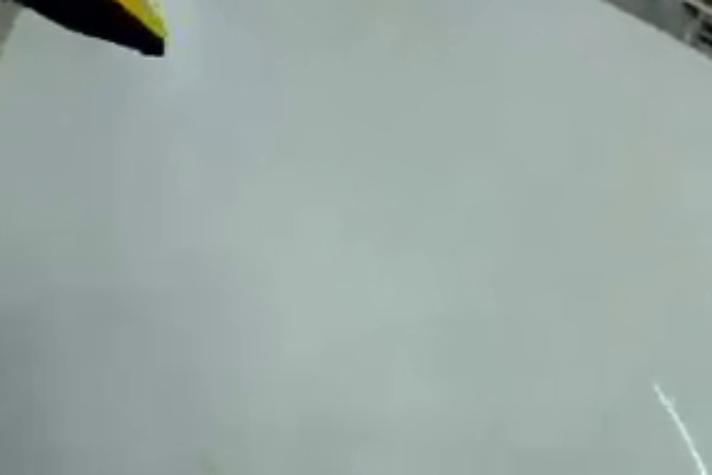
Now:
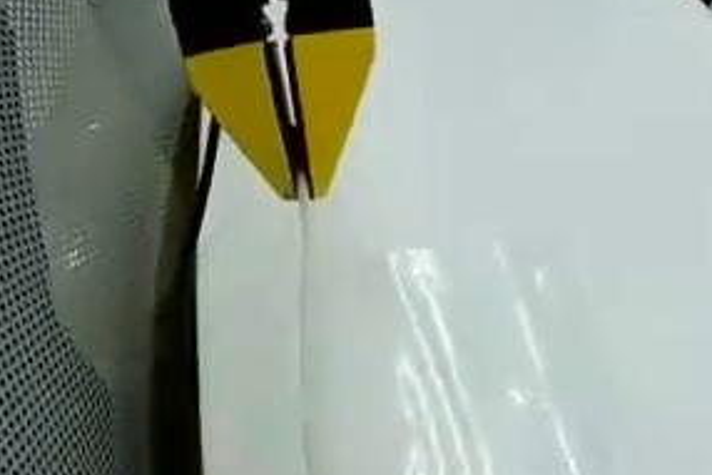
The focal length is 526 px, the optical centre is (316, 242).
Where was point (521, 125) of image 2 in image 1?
[296, 189]
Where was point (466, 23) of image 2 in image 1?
[236, 102]
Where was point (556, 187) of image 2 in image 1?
[344, 246]
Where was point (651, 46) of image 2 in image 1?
[489, 41]
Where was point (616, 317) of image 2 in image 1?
[453, 379]
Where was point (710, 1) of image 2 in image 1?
out of view
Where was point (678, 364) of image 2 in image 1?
[576, 401]
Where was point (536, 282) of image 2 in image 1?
[313, 377]
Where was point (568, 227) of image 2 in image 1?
[365, 289]
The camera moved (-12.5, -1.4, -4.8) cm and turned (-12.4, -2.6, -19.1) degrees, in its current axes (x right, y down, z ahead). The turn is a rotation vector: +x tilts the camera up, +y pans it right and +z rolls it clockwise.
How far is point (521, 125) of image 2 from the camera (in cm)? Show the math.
Match in image 1: (296, 189)
Lens distortion: too large to triangulate
Depth by eye ≈ 35.5 cm
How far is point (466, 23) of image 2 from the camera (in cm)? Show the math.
Match in image 1: (236, 102)
Lens distortion: too large to triangulate
Depth by eye ≈ 42.1 cm
